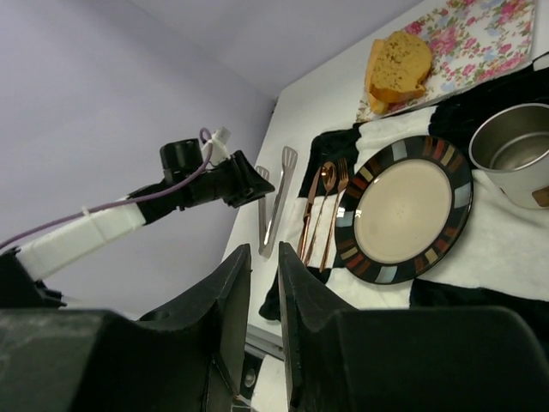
can u tell if the round plate seen at x=403, y=212 is left or right of gripper right
How far does the hand have to reach forward to get level with the cup seen at x=509, y=145 in m? Digits only. 0.198
You're trying to reach the cup seen at x=509, y=145. Move left or right? right
How much distance separates the camera from the round plate seen at x=403, y=212 in m? Digits only. 0.474
